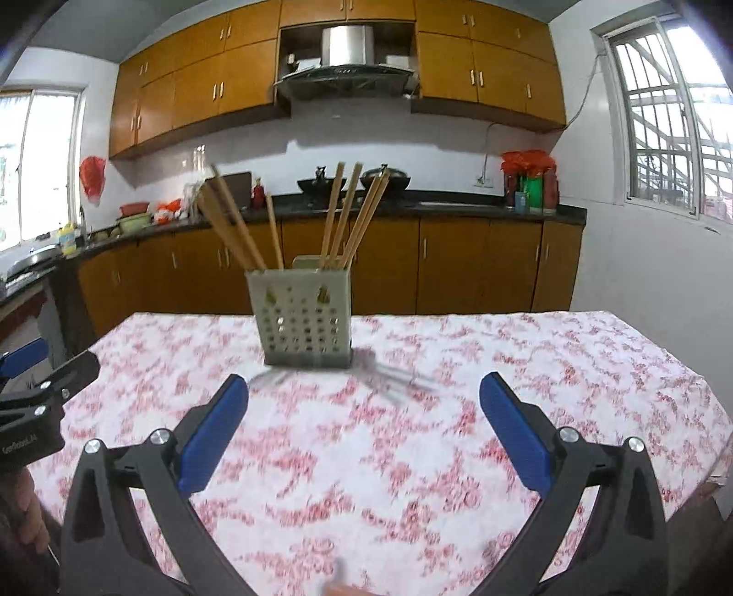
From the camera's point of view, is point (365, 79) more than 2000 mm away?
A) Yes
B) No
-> B
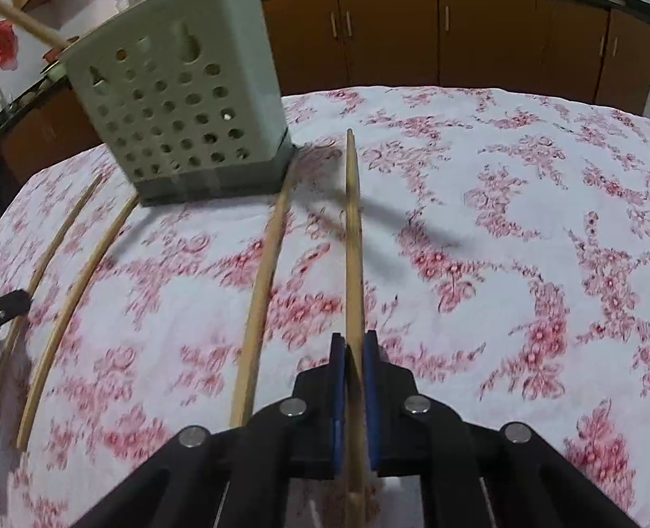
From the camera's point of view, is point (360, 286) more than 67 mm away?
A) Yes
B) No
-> A
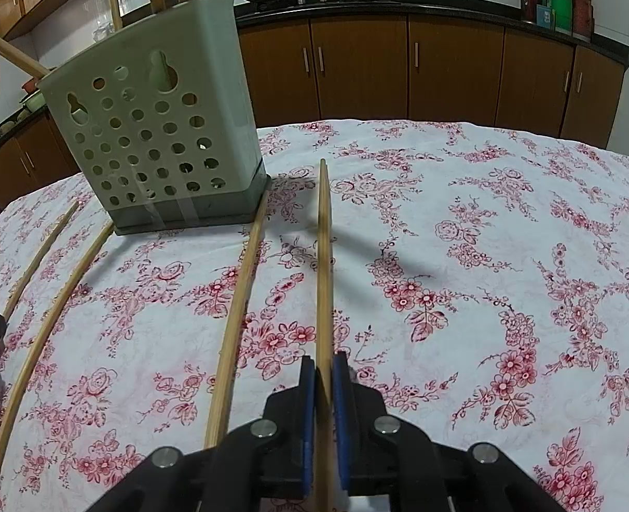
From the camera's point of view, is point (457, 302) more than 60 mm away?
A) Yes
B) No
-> A
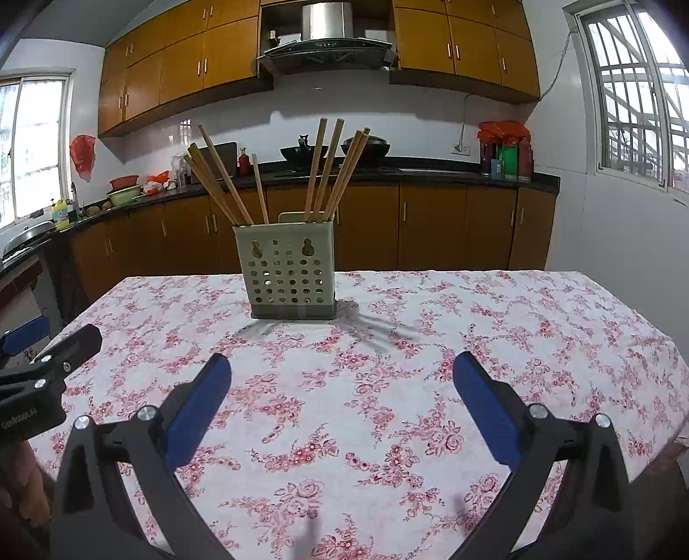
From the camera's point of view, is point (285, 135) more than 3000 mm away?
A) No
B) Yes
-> A
